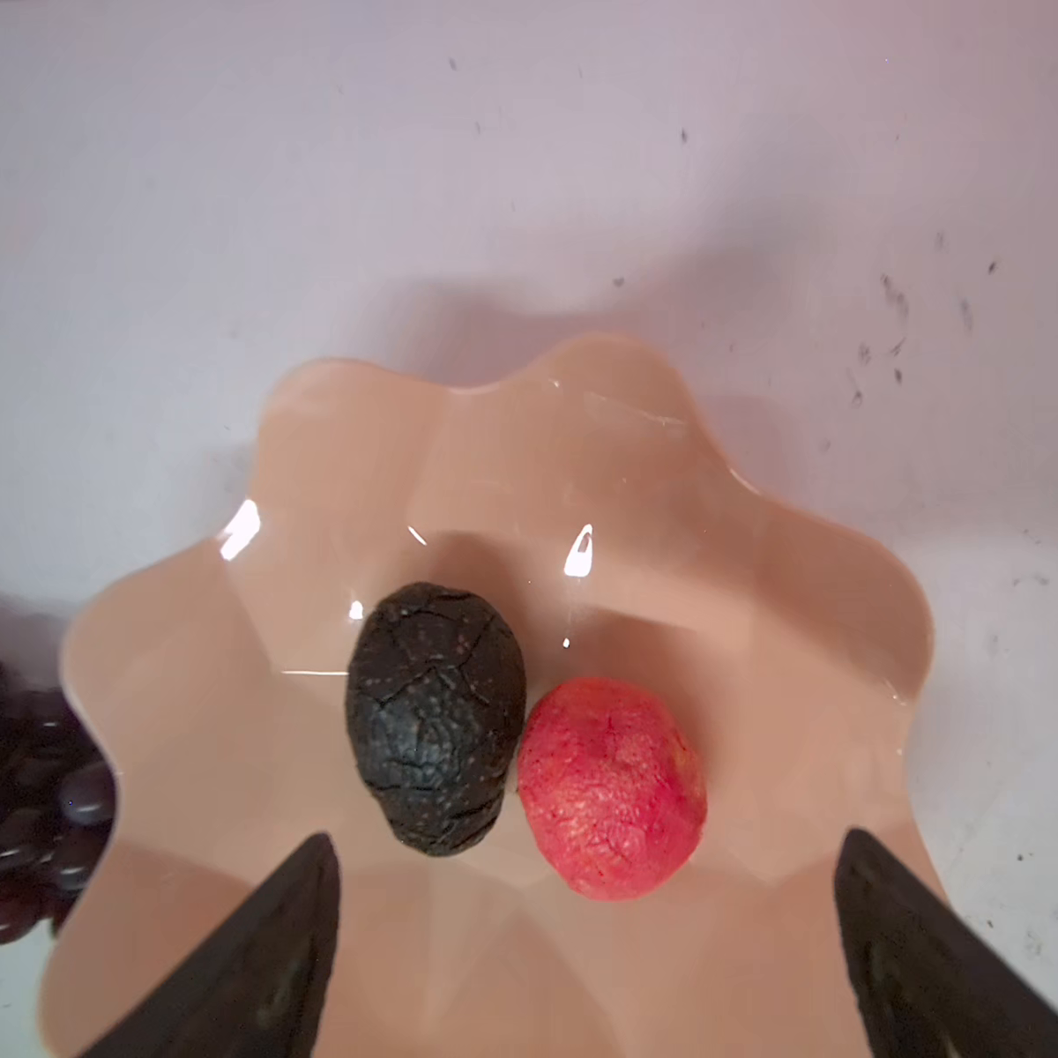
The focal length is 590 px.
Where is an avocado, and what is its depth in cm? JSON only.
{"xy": [434, 719], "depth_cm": 18.1}
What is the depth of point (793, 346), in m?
0.239
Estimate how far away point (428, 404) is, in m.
0.197
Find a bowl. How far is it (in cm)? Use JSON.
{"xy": [591, 439], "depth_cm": 19.9}
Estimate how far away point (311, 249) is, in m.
0.262
